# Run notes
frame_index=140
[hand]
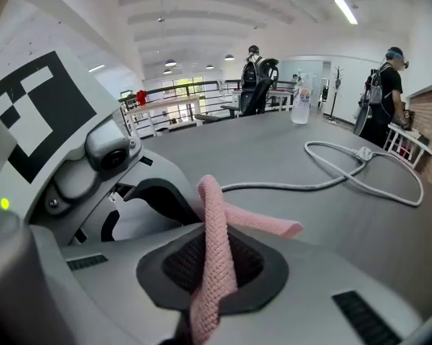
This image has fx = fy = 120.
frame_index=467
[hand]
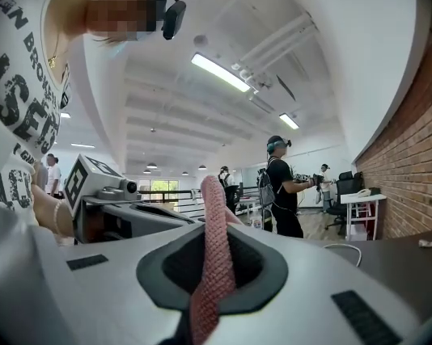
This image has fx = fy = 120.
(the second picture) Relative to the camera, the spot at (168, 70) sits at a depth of 1854 millimeters.
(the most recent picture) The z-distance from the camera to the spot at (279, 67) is 1772 millimeters.
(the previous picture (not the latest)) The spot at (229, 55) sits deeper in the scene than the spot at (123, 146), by 3418 millimeters.
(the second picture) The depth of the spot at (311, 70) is 1628 millimeters.
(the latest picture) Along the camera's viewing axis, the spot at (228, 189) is 1208 millimeters out.
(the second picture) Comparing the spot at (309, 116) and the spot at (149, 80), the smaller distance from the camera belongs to the spot at (149, 80).
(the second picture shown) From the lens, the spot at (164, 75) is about 1982 millimeters away.
